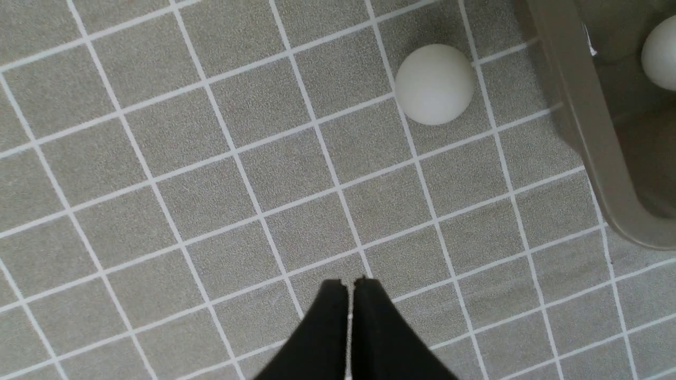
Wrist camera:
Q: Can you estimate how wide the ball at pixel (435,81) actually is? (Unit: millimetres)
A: around 40 millimeters
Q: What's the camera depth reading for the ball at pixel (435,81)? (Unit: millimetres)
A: around 233 millimeters
